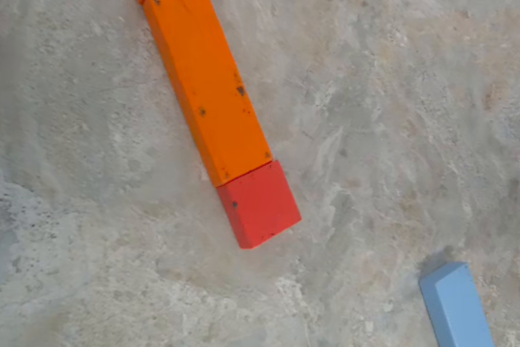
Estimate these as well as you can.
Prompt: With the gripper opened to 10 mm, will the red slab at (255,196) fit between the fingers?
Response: Nope.

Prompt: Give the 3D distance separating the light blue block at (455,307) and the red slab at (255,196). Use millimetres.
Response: 134

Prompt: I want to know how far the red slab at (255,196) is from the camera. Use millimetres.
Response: 212

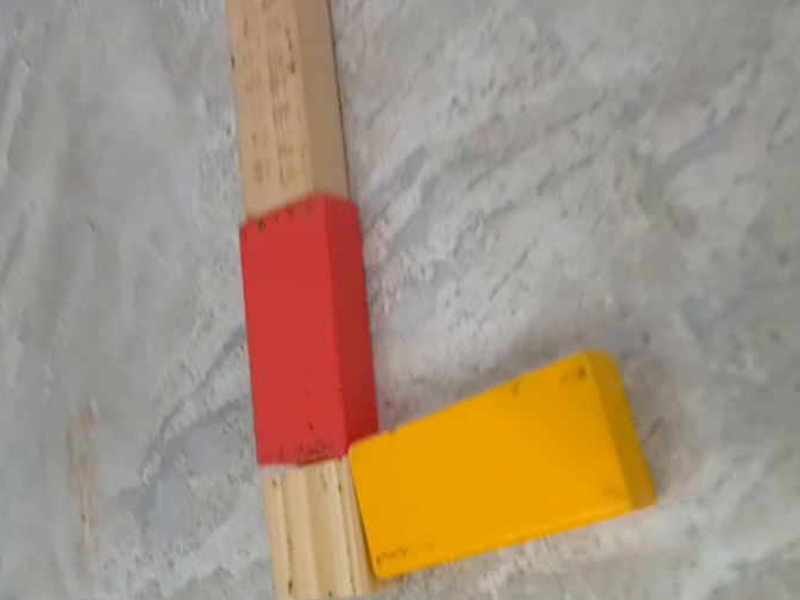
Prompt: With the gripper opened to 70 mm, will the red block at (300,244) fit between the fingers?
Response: Yep.

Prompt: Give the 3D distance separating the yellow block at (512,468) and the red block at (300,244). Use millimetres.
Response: 75

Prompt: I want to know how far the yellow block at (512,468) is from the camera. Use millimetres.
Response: 156

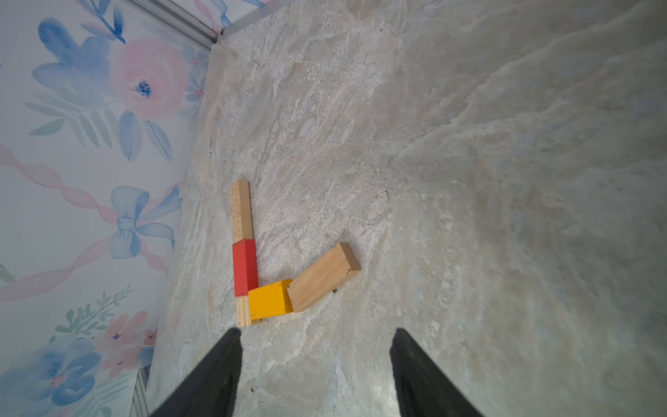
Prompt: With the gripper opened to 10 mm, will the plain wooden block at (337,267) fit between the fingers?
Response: Nope.

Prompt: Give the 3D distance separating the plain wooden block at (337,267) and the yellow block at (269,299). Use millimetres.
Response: 91

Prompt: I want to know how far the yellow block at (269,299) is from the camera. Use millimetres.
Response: 237

